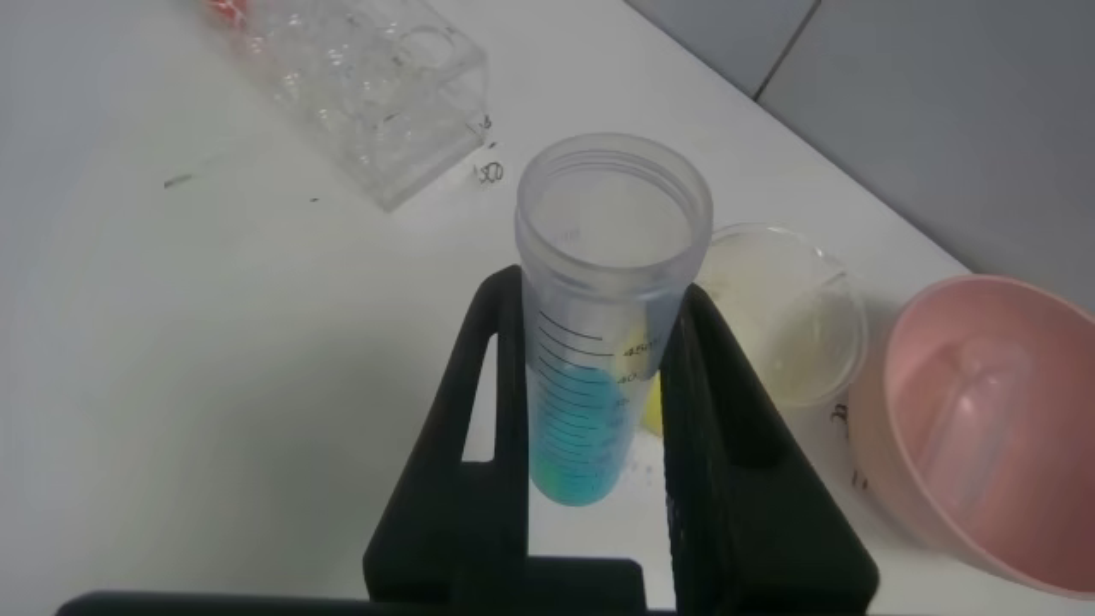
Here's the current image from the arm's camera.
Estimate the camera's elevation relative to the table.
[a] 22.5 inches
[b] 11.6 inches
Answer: b
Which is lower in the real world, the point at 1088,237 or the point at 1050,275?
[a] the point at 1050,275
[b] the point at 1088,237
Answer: a
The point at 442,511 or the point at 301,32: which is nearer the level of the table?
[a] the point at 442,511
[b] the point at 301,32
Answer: b
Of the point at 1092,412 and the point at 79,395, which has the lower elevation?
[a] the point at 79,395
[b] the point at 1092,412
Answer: a
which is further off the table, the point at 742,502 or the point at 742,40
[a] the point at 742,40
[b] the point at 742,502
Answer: b
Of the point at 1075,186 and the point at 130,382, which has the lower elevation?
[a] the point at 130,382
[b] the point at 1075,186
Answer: a
